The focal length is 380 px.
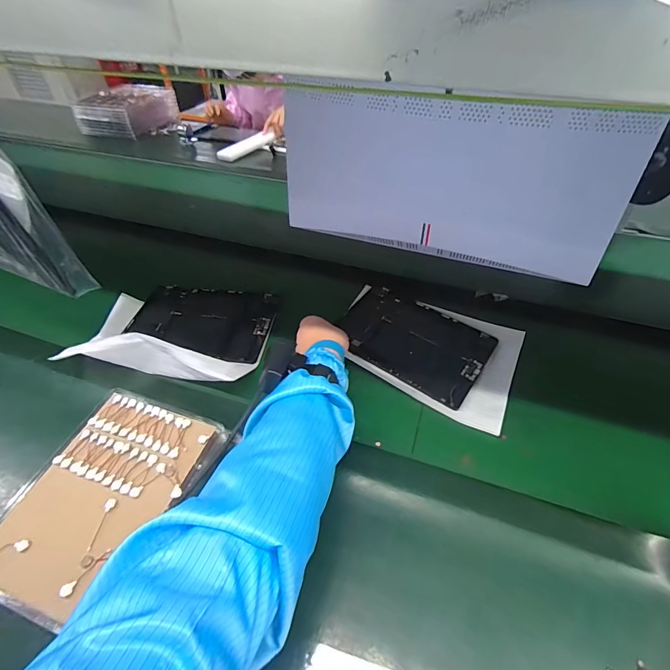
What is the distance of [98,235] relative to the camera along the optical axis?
1.082 metres

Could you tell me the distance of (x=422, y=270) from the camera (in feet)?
3.000

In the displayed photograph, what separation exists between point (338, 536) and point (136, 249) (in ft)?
3.400

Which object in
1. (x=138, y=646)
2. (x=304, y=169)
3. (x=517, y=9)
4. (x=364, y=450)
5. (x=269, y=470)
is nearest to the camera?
(x=517, y=9)

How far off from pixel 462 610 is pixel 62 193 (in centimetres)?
124.8

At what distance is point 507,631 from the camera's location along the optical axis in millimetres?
378

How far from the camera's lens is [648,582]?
0.391 metres

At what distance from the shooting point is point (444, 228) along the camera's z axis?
57.0 centimetres

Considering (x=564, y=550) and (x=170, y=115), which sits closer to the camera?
(x=564, y=550)

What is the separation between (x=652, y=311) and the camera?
0.700 meters

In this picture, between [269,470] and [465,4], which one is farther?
[269,470]

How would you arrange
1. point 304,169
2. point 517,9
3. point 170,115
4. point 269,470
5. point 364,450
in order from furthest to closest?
point 170,115 → point 304,169 → point 364,450 → point 269,470 → point 517,9

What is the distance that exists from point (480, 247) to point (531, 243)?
7.0cm

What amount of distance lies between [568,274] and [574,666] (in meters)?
0.441

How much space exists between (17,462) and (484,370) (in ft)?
2.085

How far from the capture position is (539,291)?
812 mm

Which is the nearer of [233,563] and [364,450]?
[233,563]

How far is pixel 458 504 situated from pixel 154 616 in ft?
1.084

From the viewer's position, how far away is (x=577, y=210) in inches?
19.21

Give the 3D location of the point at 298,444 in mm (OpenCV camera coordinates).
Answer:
(-32, 96, 358)

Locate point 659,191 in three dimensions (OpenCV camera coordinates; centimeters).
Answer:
(63.6, -28.2, 70.1)

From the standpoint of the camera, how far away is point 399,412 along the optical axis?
0.533m

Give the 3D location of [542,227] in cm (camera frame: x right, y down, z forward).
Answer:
(29.5, -15.4, 51.9)
